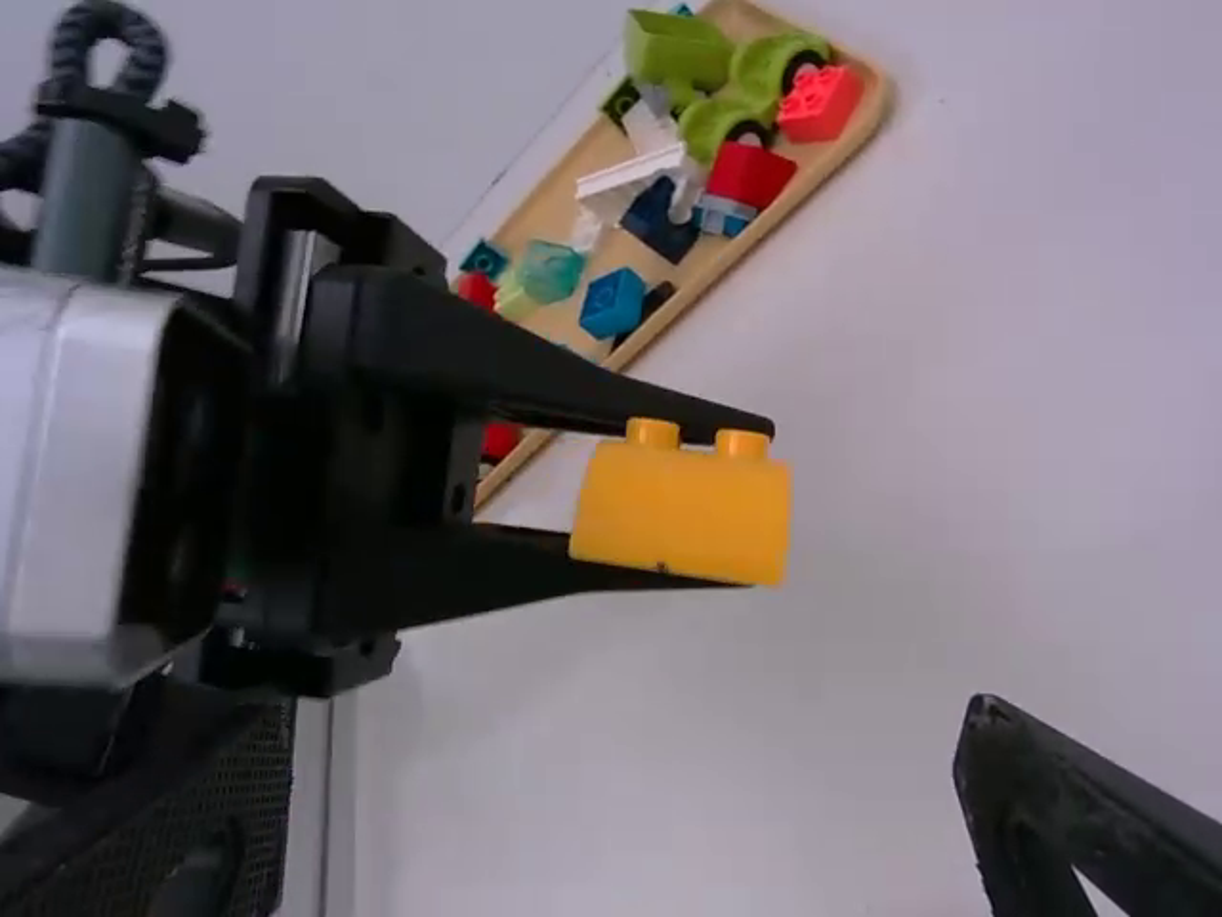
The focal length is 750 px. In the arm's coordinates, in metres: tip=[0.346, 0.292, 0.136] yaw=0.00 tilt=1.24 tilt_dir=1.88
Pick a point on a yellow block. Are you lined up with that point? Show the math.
Yellow block: pixel (669, 507)
Spot straight below the gripper: (1050, 902)
Gap right in the image ≈ 0.003 m
Gap up in the image ≈ 0.041 m
Image right, in the arm's axes = (cos(yaw), sin(yaw)) = (cos(0.00), sin(0.00)) = (1.000, 0.000)
Image up, in the arm's axes = (-sin(yaw), cos(yaw)) = (0.000, 1.000)
Move = gap right × image right + gap up × image up = 0.003 × (1.000, 0.000) + 0.041 × (0.000, 1.000) = (0.003, 0.041) m
New position = tip + move = (0.346, 0.292) + (0.003, 0.041) = (0.349, 0.333) m
Length of the move = √(0.003² + 0.041²) = 0.041 m
Lined up (within 0.02 m)? 0.041 ≥ 0.02, so no
